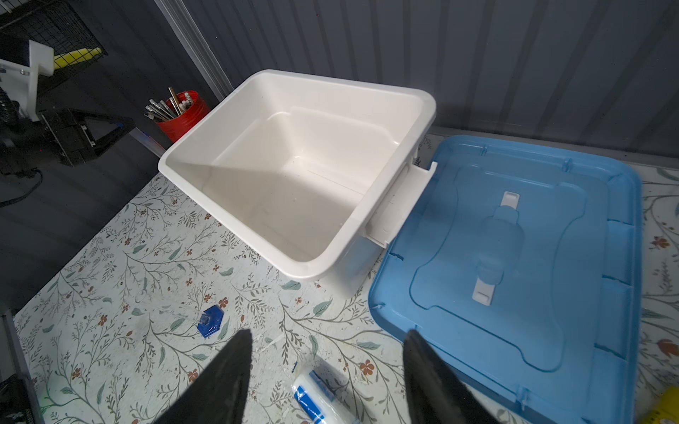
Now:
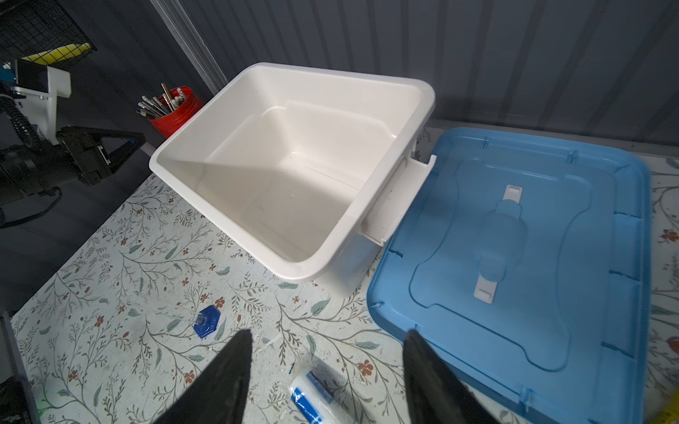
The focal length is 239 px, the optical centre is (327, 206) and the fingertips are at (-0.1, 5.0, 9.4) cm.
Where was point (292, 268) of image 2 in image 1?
[299, 267]
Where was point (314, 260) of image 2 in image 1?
[321, 260]
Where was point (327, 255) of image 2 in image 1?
[333, 255]
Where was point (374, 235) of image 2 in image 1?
[378, 238]
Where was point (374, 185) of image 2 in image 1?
[378, 190]
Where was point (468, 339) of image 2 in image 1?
[467, 340]
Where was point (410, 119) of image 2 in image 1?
[412, 128]
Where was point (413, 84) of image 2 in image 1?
[414, 94]
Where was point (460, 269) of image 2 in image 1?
[458, 272]
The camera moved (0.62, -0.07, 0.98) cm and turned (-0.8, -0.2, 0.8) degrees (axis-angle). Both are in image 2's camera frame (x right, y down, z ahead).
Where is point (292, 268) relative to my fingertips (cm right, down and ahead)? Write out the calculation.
Same point in image 1: (299, 267)
Lens distortion: small
Without the rotation = (299, 267) rotated by (0.8, 0.2, -0.8) degrees = (301, 264)
Parallax in x = 301 - 292 = 9 px, too small to triangulate
Depth by eye ≈ 18.1 cm
Right of the camera ≈ -2.6 cm
Down from the camera ≈ 4.4 cm
Offset = (right, down, depth) - fingertips = (-2.6, 4.4, 18.1) - (-0.1, 5.0, 9.4) = (-2.5, -0.6, 8.7) cm
Would the fingertips close on that exact spot? no
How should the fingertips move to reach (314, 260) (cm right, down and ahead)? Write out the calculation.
Same point in image 1: (321, 260)
Lens distortion: small
Without the rotation = (321, 260) rotated by (0.8, 0.2, -0.8) degrees = (323, 257)
Parallax in x = 323 - 314 = 9 px, too small to triangulate
Depth by eye ≈ 18.0 cm
Right of the camera ≈ -0.9 cm
Down from the camera ≈ 3.8 cm
Offset = (right, down, depth) - fingertips = (-0.9, 3.8, 18.0) - (-0.1, 5.0, 9.4) = (-0.8, -1.2, 8.6) cm
Would the fingertips close on that exact spot? no
